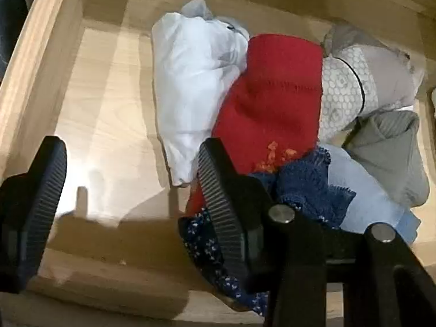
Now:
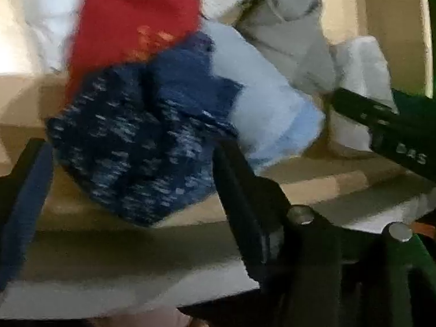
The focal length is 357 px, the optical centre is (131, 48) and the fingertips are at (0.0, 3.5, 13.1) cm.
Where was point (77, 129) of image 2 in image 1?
[210, 224]
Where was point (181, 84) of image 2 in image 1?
[303, 191]
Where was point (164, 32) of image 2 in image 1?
[289, 148]
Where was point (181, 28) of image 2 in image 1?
[303, 145]
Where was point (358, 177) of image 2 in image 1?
out of view
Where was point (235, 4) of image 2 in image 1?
[344, 127]
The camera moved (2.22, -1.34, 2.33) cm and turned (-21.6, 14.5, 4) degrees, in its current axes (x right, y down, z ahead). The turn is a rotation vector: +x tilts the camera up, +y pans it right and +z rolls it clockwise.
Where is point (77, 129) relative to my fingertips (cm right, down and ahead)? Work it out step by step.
In image 1: (210, 224)
Lens distortion: too large to triangulate
Depth by eye: about 14.5 cm
Right of the camera = (x - centre x) * depth / focal length = (77 - 131) * 14.5 / 357 = -2.2 cm
Down from the camera = (y - centre y) * depth / focal length = (129 - 48) * 14.5 / 357 = 3.3 cm
From the fingertips = (right, down, depth) - fingertips = (-2.2, 3.3, 14.5) - (0.0, 3.5, 13.1) = (-2.2, -0.2, 1.4) cm
Is that point where the fingertips would close? maybe
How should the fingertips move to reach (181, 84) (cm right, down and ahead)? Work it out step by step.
In image 1: (303, 191)
Lens distortion: too large to triangulate
Depth by eye: about 16.1 cm
Right of the camera = (x - centre x) * depth / focal length = (181 - 131) * 16.1 / 357 = 2.3 cm
Down from the camera = (y - centre y) * depth / focal length = (84 - 48) * 16.1 / 357 = 1.6 cm
From the fingertips = (right, down, depth) - fingertips = (2.3, 1.6, 16.1) - (0.0, 3.5, 13.1) = (2.3, -1.9, 3.0) cm
Is that point where the fingertips would close? no
